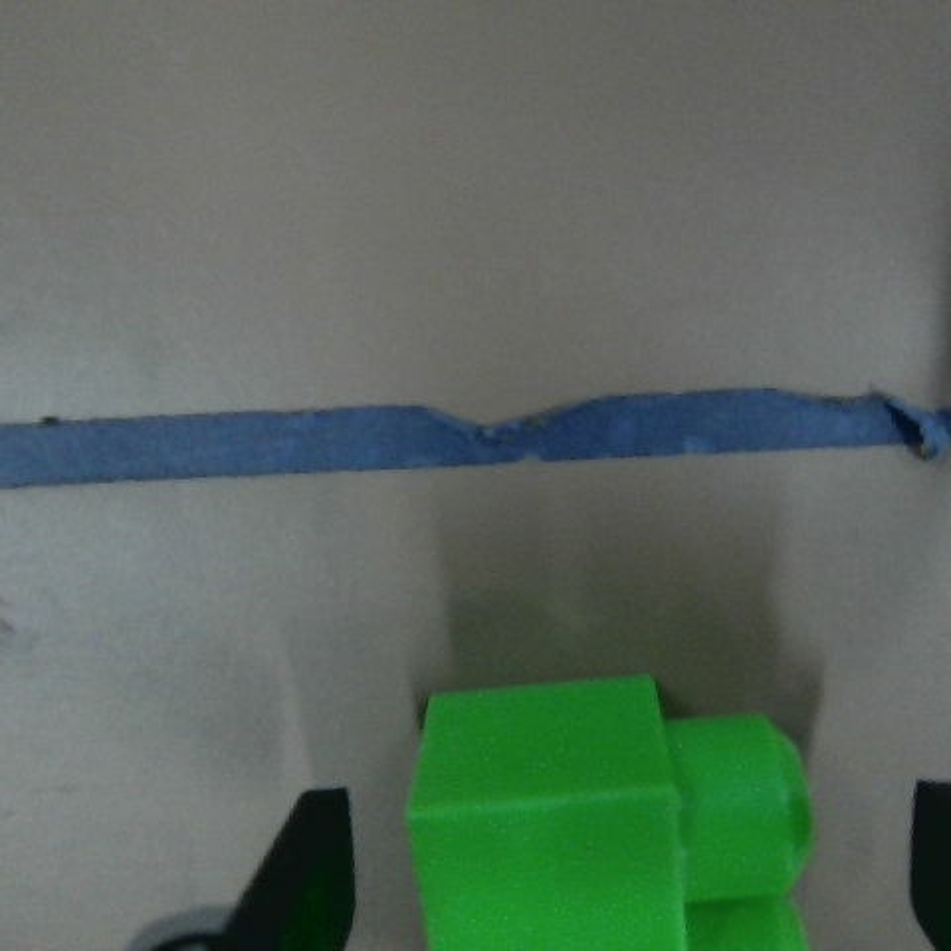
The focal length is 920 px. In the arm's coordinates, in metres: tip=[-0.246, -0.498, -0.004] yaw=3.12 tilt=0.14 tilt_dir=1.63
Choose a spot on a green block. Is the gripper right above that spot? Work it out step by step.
Green block: pixel (583, 813)
Where the gripper would land: (626, 807)
Offset right in the picture ≈ -0.008 m
Offset up in the picture ≈ 0.020 m
Picture right, in the arm's axes = (cos(yaw), sin(yaw)) = (cos(3.12), sin(3.12)) = (-1.000, 0.022)
Picture up, in the arm's axes = (-sin(yaw), cos(yaw)) = (-0.022, -1.000)
Move = offset right × picture right + offset up × picture up = -0.008 × (-1.000, 0.022) + 0.020 × (-0.022, -1.000) = (0.008, -0.020) m
Goal = tip + move = (-0.246, -0.498) + (0.008, -0.020) = (-0.238, -0.518) m
Length of the move = √(0.008² + (-0.020)²) = 0.022 m
Lined up (within 0.02 m)? 0.022 ≥ 0.02, so no
